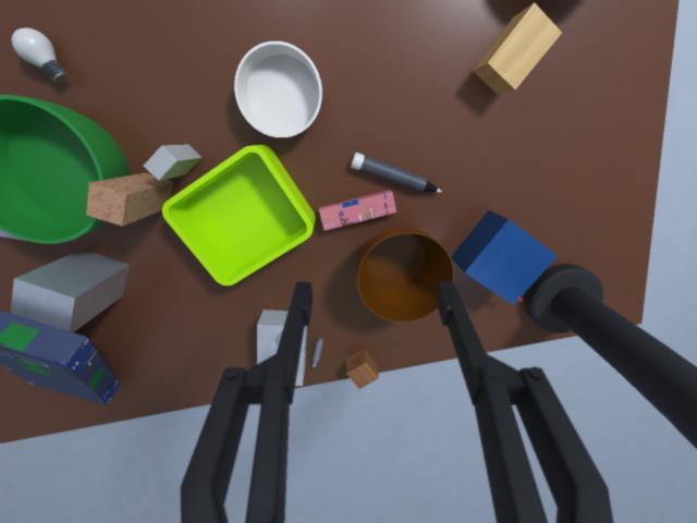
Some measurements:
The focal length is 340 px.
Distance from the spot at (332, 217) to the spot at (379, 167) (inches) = 3
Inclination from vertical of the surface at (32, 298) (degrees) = 90
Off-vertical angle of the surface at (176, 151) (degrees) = 1
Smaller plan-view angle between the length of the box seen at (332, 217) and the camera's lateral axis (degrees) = 14
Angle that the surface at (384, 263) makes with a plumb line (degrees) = 90
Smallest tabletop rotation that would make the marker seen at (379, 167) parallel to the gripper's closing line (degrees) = 20
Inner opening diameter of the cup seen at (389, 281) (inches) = 4
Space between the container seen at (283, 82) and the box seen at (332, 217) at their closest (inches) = 3
